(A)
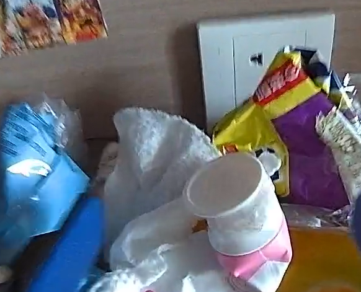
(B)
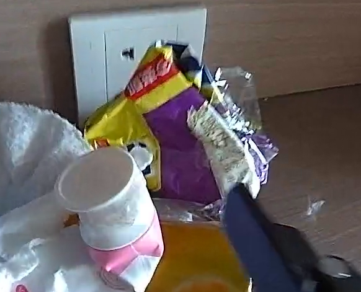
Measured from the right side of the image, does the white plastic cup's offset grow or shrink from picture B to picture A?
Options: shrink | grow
shrink
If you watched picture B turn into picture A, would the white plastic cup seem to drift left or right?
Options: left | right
right
